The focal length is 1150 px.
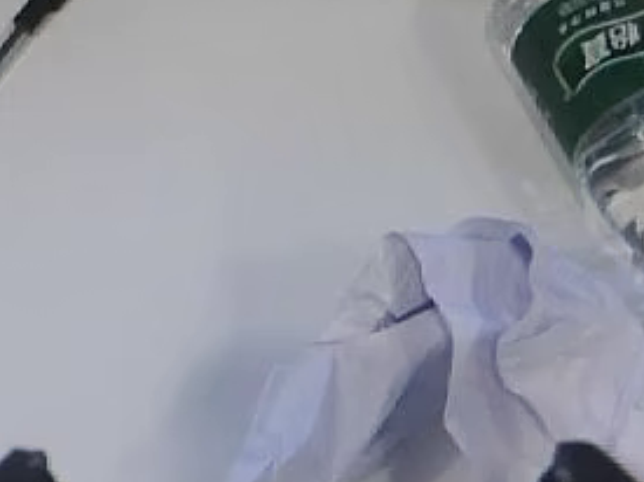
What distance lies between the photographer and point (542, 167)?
46.3 centimetres

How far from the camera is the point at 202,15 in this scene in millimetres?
530

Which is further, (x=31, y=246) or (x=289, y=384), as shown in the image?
(x=31, y=246)

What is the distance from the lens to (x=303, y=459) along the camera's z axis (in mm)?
364

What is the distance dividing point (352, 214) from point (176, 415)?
0.107 meters

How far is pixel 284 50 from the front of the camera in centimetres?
51.2

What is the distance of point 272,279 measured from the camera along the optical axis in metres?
0.457

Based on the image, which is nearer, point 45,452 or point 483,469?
point 483,469

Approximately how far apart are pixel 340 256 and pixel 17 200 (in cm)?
14.6

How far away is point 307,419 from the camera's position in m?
0.366

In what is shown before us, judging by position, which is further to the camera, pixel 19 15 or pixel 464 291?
pixel 19 15

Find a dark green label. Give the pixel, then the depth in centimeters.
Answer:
(605, 54), 41.5 centimeters

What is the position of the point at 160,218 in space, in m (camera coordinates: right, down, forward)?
(-0.068, -0.009, 0.478)

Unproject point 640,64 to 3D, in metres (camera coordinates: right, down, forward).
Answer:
(0.113, -0.063, 0.410)

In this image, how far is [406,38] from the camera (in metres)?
0.504

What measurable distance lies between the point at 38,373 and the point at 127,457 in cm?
5.4

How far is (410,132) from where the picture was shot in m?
0.480

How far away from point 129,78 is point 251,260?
114 millimetres
